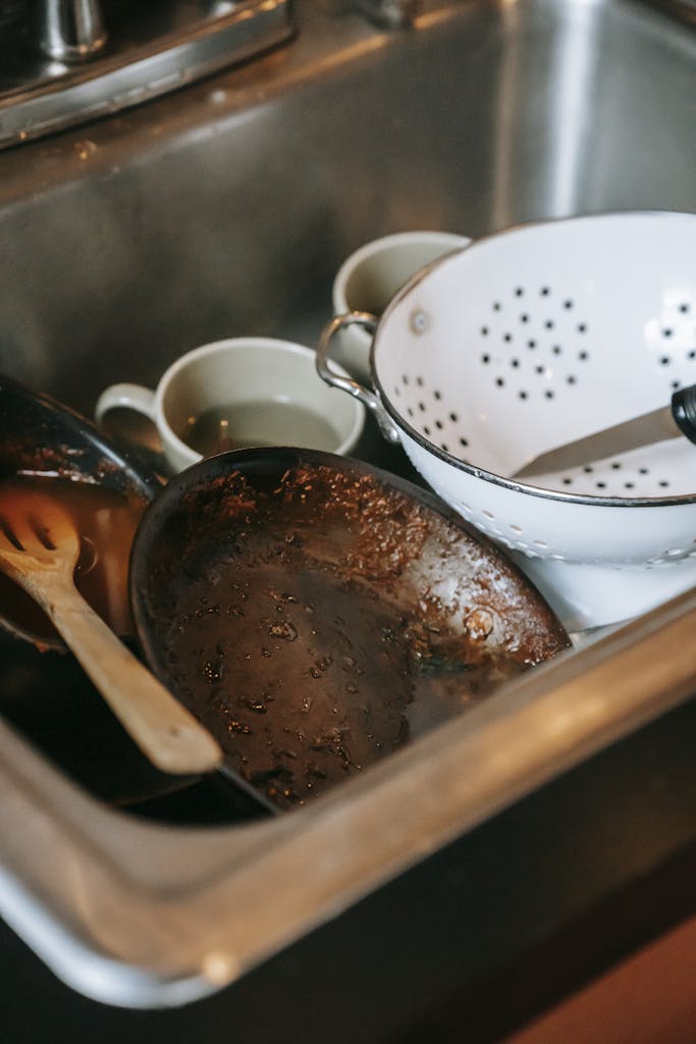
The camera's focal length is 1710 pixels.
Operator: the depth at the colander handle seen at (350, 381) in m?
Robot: 0.823
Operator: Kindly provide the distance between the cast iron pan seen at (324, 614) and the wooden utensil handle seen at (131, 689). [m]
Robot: 0.140
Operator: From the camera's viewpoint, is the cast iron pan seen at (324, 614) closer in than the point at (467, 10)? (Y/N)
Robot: Y.
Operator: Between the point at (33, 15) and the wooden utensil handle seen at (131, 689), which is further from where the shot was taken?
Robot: point at (33, 15)
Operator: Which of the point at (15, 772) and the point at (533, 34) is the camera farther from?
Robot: point at (533, 34)
